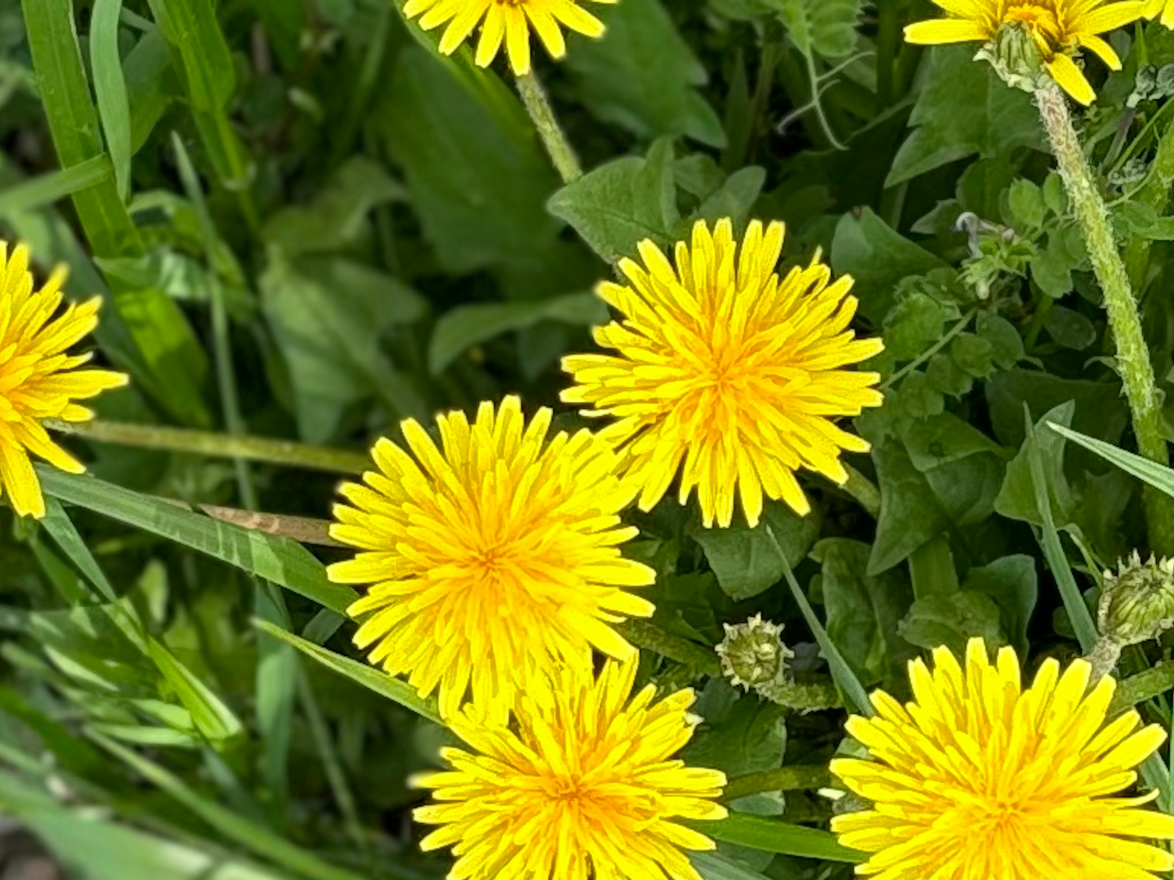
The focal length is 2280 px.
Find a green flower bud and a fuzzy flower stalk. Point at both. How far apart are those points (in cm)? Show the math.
Green flower bud: pixel (1139, 601), depth ≈ 27.1 cm
Fuzzy flower stalk: pixel (1054, 76), depth ≈ 26.5 cm
Offset in the image plane ≈ 6.2 cm
Depth offset = 27.1 − 26.5 = 0.6 cm
Straight-line distance = √(offset in the image plane² + depth offset²) = √(6.2² + 0.6²) = 6.2 cm
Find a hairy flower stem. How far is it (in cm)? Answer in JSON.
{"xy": [1115, 304], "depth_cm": 28.3}
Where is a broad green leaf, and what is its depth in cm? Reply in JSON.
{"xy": [205, 536], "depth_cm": 30.2}
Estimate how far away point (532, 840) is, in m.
0.280
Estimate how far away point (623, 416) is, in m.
0.282
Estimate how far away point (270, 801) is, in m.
0.388
